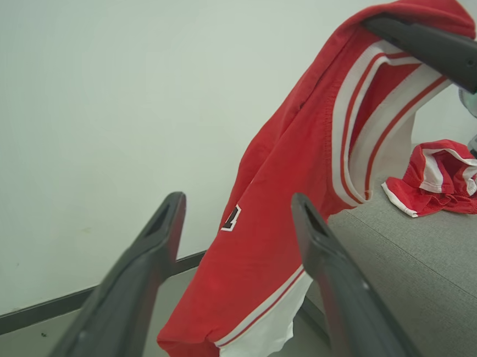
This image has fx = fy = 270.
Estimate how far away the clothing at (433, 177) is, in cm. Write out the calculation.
Real span ≈ 13.5 cm
Edges: (431, 142), (435, 212)
Span in the image = √((435 − 431)² + (212 − 142)²) = 70 px
Depth = focal length × real span / span in the image = 270 × 13.5 / 70 = 52.1 cm
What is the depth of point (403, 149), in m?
0.204
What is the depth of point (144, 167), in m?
0.515
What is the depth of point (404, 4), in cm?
15.3
